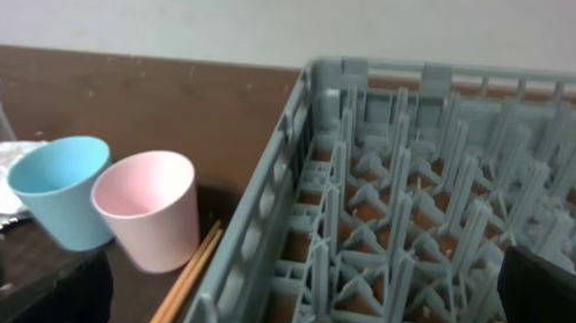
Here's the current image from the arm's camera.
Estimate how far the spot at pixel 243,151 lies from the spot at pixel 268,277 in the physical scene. roughly 20.7 cm
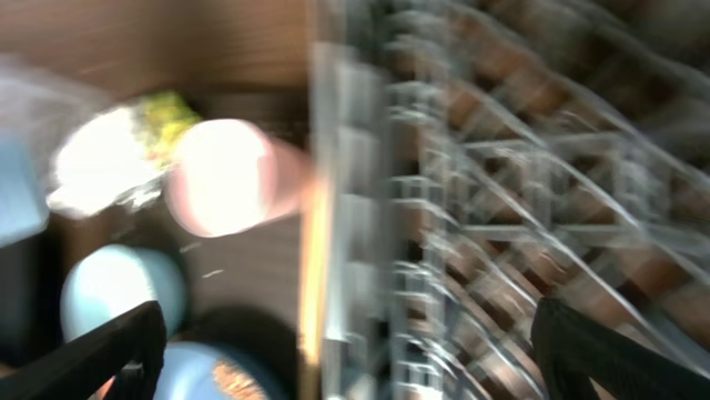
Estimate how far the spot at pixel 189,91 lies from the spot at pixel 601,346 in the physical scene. roughly 38.7 cm
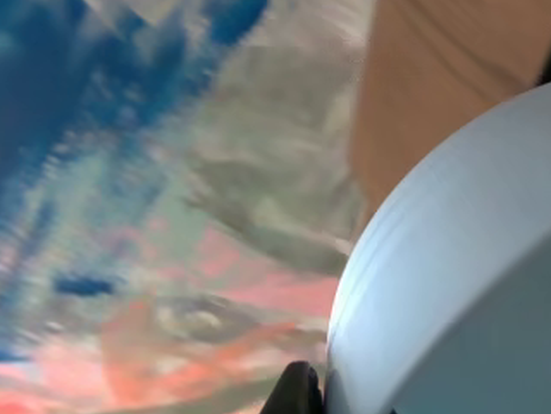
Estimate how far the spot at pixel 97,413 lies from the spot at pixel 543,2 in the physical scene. roughly 77.0 cm
